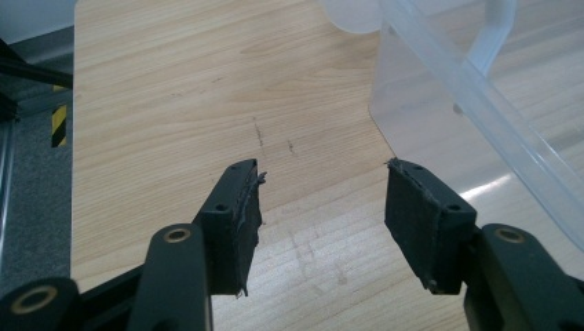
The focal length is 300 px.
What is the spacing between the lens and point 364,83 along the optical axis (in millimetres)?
254

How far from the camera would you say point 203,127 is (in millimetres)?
247

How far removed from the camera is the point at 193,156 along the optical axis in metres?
0.235

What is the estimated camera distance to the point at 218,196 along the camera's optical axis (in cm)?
8.1

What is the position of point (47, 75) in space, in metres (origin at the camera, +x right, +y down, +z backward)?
(-0.853, -0.313, -1.033)

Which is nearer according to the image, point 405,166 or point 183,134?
point 405,166

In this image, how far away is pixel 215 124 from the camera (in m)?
0.248

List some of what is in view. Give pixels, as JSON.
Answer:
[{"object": "large clear plastic container", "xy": [482, 83]}]

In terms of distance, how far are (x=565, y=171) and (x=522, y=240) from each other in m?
0.048

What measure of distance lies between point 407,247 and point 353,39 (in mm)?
240

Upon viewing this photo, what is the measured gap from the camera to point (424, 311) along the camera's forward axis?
0.171 metres

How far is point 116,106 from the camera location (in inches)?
10.48

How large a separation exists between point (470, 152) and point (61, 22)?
5.058 ft

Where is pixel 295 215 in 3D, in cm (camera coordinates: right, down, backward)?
(0.2, 3.5, -20.5)

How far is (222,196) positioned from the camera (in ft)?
0.266

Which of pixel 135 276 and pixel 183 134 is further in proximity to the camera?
pixel 183 134

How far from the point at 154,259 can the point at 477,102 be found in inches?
4.90

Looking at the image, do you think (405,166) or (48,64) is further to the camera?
(48,64)
